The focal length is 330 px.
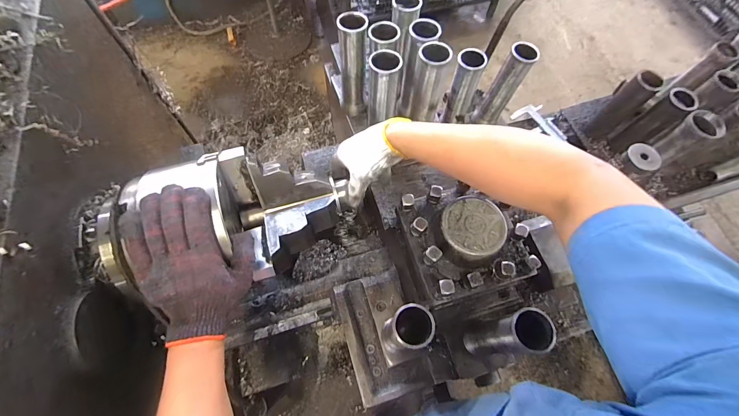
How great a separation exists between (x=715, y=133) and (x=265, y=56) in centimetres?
200.4

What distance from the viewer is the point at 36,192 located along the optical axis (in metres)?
0.378

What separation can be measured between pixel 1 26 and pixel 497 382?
2.834ft

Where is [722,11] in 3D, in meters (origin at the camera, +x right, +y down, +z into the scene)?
(1.977, -1.099, 1.841)

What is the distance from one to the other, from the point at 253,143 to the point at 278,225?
127.6 centimetres

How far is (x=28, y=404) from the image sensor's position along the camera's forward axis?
0.309 m

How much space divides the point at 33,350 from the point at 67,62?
41.0cm

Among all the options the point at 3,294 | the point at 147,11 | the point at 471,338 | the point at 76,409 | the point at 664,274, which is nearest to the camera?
the point at 664,274

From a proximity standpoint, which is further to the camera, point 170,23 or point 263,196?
point 170,23

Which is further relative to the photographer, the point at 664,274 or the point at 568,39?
the point at 568,39

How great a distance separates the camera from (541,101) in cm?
191.7

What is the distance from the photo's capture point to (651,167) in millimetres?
560

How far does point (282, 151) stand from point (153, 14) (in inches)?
54.83

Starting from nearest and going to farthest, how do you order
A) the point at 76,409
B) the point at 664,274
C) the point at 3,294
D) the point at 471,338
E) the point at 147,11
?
the point at 664,274 → the point at 3,294 → the point at 76,409 → the point at 471,338 → the point at 147,11

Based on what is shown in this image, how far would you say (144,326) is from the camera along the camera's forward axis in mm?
504

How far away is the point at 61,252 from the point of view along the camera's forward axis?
0.388 meters

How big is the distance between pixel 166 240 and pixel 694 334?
471 mm

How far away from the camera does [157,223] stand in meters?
0.381

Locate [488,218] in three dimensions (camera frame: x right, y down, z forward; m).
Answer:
(0.152, 0.013, 0.420)

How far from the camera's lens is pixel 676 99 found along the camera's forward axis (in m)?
0.617

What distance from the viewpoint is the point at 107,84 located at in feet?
1.919

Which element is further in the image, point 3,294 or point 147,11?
point 147,11

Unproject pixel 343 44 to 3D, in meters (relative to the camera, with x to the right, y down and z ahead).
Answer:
(-0.044, -0.277, 0.556)
